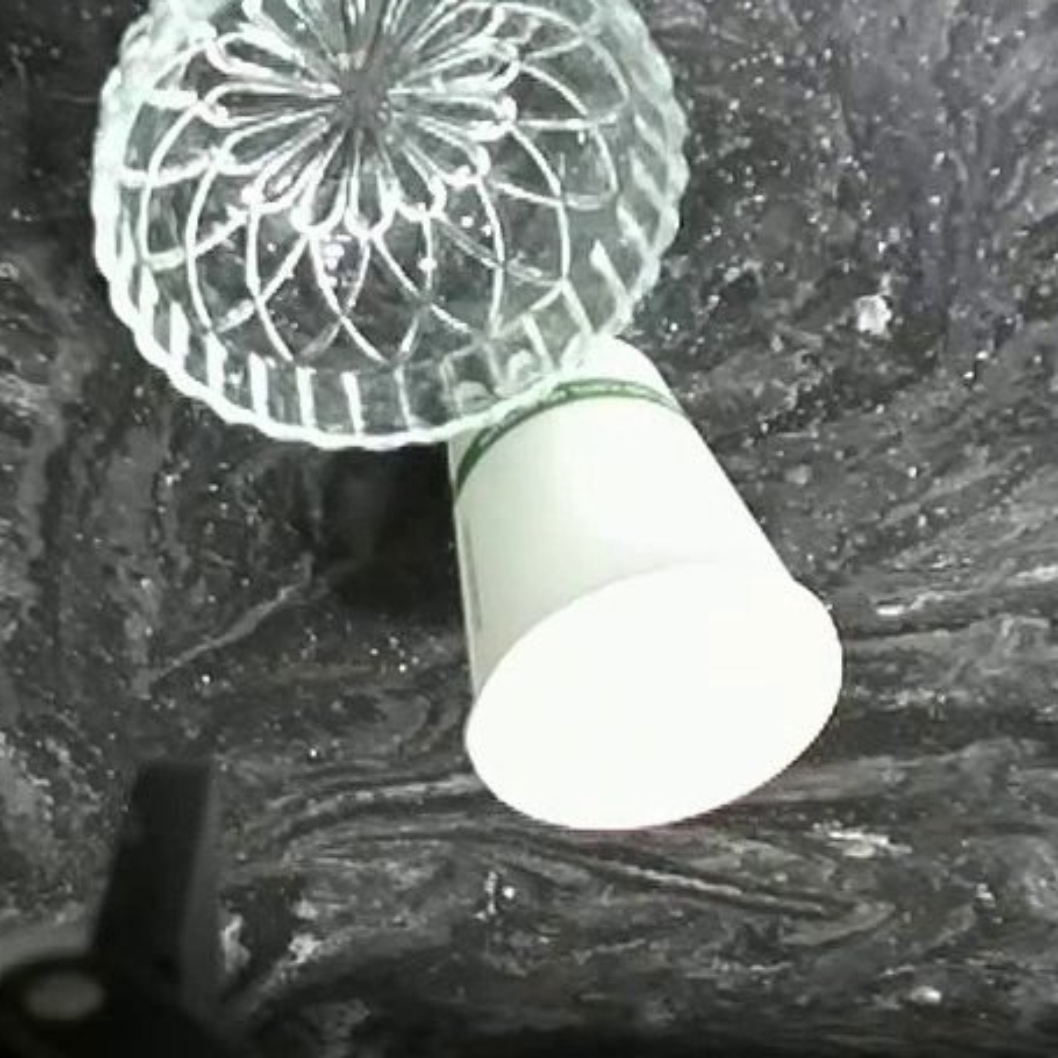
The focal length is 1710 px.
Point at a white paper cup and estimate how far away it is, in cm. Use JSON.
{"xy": [642, 622], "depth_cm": 38.7}
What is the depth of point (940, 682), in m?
0.593
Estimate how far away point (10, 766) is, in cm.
55.0
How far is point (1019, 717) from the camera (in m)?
0.615
